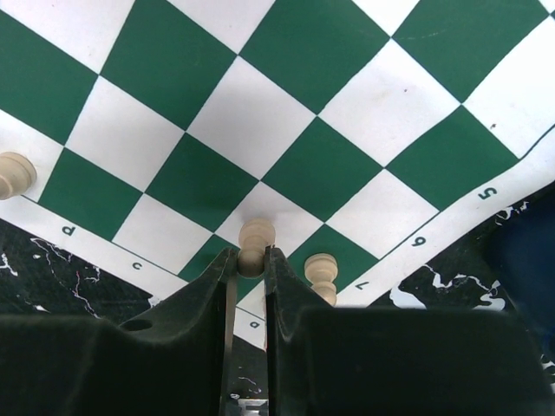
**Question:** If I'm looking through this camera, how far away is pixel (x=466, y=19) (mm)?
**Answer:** roughly 126 mm

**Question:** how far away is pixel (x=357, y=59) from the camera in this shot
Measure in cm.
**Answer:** roughly 13.3 cm

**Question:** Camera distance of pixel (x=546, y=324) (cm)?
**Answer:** roughly 14.2 cm

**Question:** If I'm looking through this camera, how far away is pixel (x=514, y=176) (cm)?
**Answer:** roughly 15.8 cm

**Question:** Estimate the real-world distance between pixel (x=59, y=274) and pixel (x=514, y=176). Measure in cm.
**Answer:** roughly 22.6 cm

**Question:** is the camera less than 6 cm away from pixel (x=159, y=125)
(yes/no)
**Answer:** no

